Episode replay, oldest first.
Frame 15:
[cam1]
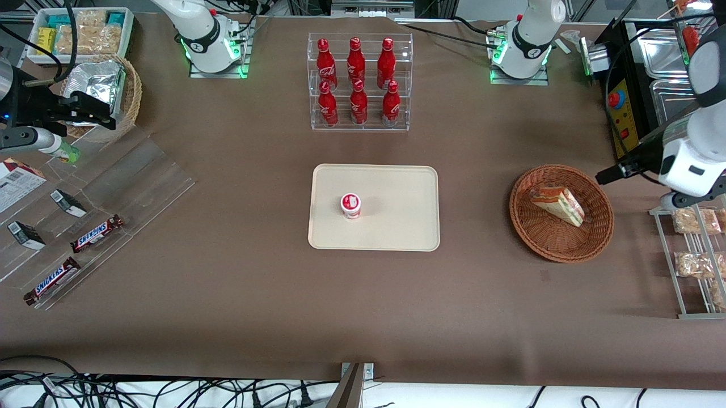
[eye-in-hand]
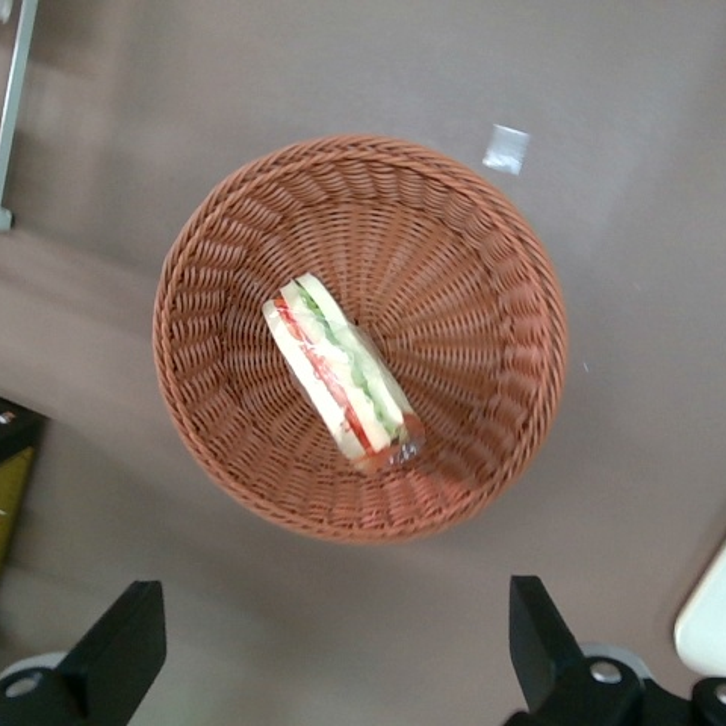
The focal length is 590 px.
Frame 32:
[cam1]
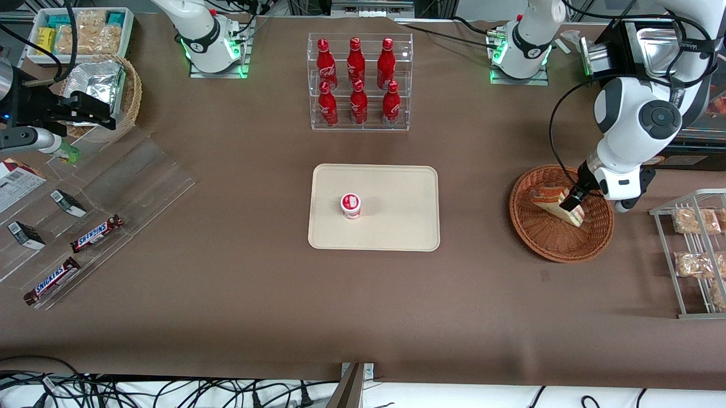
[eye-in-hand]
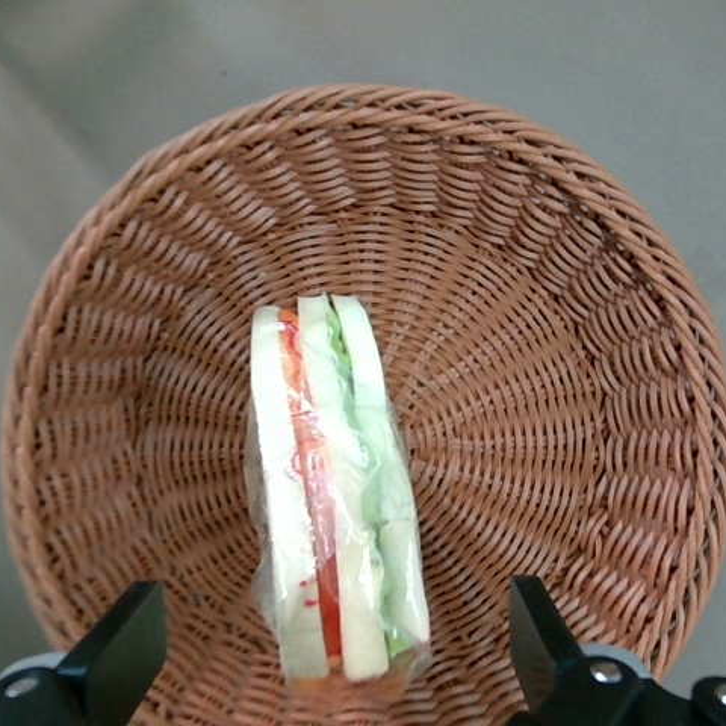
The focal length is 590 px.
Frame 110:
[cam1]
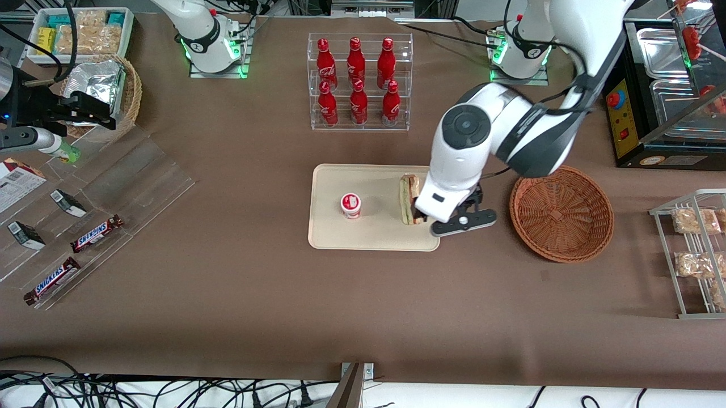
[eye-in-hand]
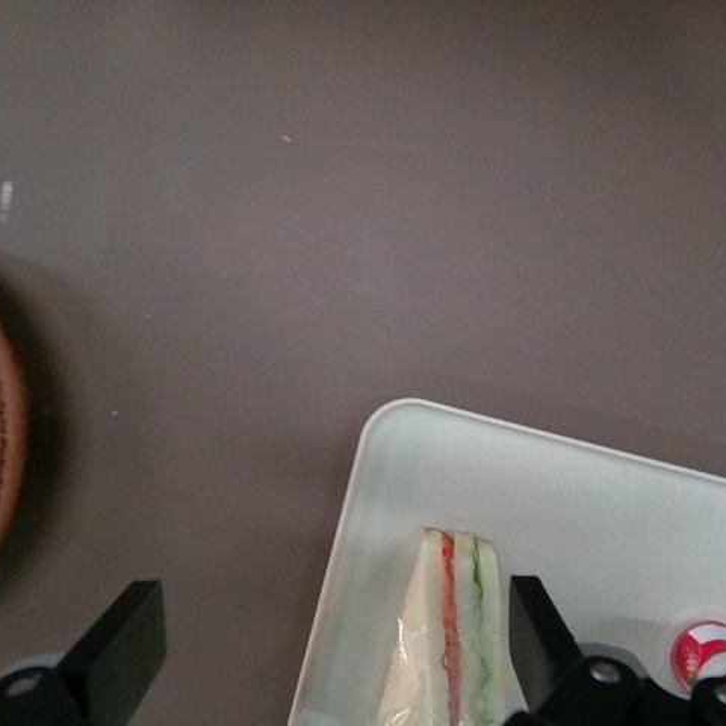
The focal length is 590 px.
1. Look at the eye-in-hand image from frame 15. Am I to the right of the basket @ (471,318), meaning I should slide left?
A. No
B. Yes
A.
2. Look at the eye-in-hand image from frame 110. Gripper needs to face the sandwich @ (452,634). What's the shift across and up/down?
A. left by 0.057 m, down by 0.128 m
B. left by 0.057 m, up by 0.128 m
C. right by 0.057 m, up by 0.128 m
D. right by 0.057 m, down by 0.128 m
D.
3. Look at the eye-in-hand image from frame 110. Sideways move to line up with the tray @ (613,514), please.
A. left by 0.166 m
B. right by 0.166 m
B.
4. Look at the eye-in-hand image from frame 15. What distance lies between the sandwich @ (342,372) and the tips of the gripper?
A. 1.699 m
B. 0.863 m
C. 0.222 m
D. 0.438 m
C.
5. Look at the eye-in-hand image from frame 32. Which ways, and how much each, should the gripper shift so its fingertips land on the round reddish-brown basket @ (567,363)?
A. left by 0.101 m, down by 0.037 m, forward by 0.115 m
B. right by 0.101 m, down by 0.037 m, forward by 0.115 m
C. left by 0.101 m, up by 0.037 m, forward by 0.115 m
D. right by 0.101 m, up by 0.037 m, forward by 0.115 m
D.
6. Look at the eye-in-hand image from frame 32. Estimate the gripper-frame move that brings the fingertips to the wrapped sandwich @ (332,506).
Left by 0.002 m, up by 0.005 m, forward by 0.025 m
